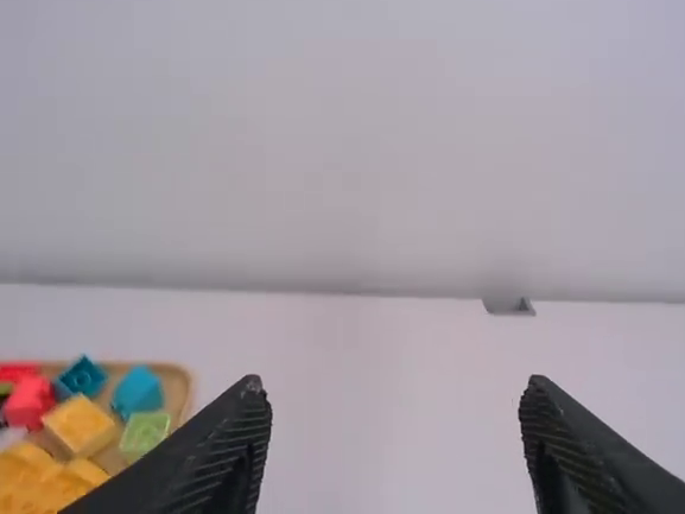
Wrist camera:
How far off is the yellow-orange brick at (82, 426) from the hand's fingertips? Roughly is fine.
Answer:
I'd put it at 0.39 metres.
